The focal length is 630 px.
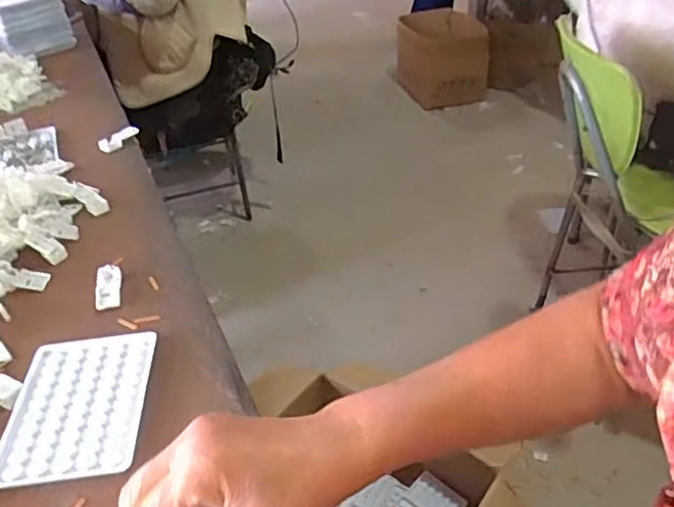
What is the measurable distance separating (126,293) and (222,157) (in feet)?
6.098

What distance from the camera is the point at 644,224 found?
3.830ft

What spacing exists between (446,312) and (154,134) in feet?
3.340

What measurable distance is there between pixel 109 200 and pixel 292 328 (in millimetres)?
959

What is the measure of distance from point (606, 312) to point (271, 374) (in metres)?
0.907

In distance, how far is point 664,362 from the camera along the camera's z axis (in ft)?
0.914

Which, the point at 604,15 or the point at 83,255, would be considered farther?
the point at 604,15

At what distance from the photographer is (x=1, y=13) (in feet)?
3.756

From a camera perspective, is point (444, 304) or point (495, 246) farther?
point (495, 246)

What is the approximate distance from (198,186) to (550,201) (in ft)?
3.826

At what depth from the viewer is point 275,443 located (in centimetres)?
31.8

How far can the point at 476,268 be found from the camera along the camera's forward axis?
1901 millimetres

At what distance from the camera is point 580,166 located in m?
1.412

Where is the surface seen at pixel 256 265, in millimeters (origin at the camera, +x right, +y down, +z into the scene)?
(-259, 38, 2035)

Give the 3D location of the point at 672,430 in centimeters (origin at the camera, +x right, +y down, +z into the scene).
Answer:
(14.7, 7.8, 27.6)

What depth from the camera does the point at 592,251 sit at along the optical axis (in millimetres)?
1919

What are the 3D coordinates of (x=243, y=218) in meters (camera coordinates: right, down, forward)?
(-0.314, -0.119, 2.116)

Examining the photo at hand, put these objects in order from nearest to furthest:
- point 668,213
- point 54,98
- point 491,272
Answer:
1. point 54,98
2. point 668,213
3. point 491,272

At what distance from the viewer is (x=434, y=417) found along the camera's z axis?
0.342 metres

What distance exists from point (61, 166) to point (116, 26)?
93.8 centimetres

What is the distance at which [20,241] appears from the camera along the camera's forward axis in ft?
2.031

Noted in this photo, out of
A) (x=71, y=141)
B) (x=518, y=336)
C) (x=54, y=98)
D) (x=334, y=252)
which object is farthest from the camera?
(x=334, y=252)

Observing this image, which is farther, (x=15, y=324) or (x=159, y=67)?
(x=159, y=67)
